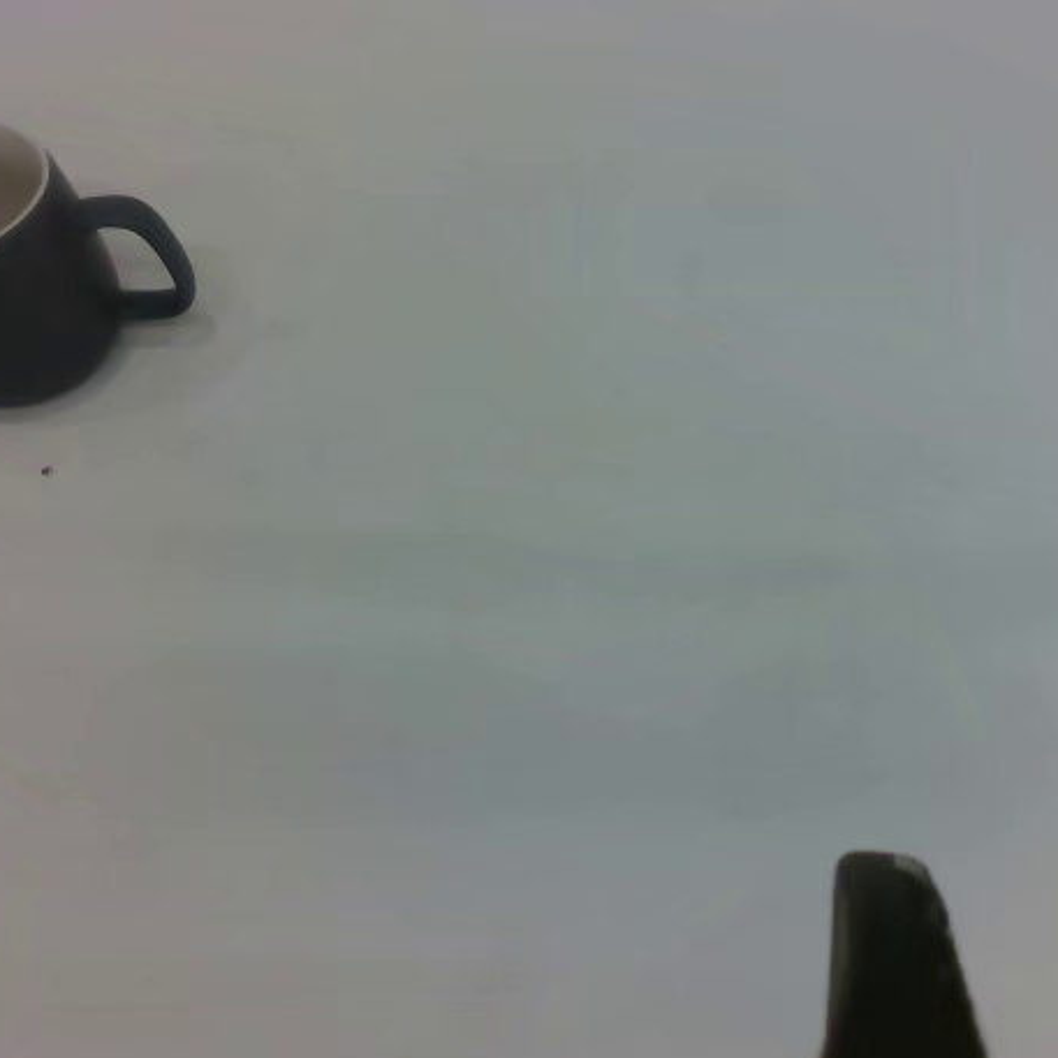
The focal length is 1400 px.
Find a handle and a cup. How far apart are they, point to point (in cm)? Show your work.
Handle: pixel (128, 214), depth ≈ 56.8 cm
Cup: pixel (15, 306), depth ≈ 54.5 cm
Gap across the image ≈ 5.5 cm
Depth gap = 56.8 - 54.5 = 2.3 cm
Total distance = sqrt(gap across the image^2 + depth gap^2) = sqrt(5.5^2 + 2.3^2) = 6.0 cm
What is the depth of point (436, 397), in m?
0.60
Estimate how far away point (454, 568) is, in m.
0.55
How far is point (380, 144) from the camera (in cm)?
67.9
